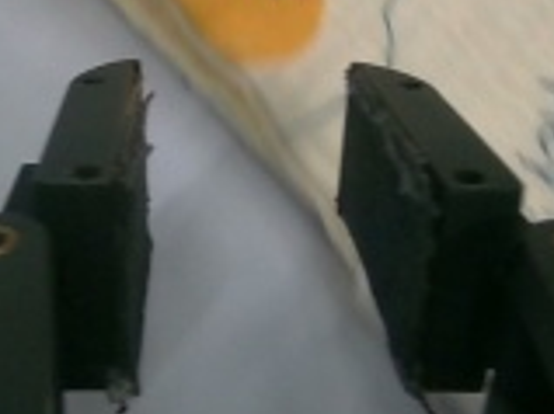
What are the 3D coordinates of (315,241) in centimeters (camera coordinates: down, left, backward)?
(0.6, -0.6, -13.6)

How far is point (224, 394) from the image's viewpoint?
0.401ft

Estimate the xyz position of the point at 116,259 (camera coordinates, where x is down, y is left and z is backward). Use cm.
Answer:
(0.5, 1.7, -7.9)

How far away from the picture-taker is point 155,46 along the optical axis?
144 millimetres

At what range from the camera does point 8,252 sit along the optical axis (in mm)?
71

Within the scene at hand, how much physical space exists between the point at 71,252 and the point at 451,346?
0.042 metres

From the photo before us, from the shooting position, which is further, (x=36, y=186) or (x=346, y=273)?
(x=346, y=273)

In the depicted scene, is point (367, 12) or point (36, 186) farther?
point (367, 12)

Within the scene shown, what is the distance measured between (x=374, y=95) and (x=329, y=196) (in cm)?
3.6

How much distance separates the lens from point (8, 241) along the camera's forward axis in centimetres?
7.4

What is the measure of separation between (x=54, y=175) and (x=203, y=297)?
0.054 metres

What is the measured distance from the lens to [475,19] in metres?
0.153

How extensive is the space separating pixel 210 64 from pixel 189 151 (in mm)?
16

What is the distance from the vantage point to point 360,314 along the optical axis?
0.132m

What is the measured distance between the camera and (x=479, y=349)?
86 millimetres

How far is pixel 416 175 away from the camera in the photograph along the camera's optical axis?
3.35 inches

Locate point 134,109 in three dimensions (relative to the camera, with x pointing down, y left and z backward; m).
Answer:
(-0.013, 0.018, -0.095)

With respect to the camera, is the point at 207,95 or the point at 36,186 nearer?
the point at 36,186

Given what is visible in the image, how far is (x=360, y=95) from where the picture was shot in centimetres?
10.2

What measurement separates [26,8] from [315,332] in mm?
82
